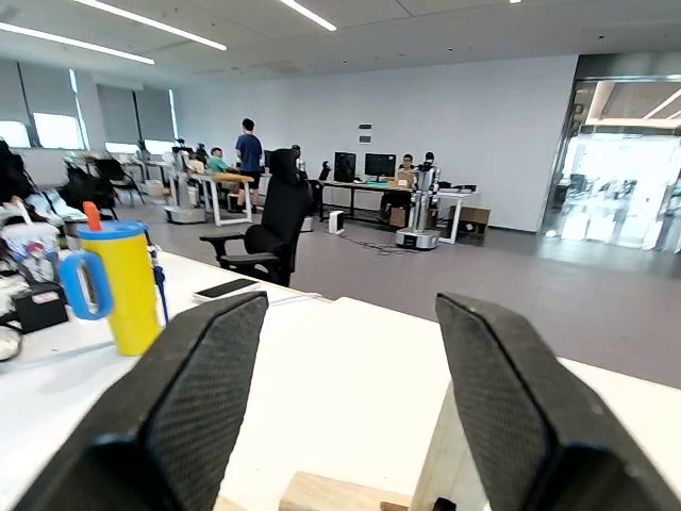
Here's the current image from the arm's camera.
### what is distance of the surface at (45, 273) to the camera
Roughly 584 millimeters.

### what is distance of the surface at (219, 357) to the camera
Roughly 70 millimeters.

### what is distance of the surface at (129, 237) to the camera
Roughly 443 millimeters.

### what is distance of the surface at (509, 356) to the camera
Roughly 61 millimeters.

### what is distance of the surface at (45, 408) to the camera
Roughly 368 millimeters.

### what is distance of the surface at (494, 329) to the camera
Roughly 68 millimeters.

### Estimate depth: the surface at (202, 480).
63 millimeters.

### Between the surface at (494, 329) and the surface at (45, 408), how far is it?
504 millimeters or so.

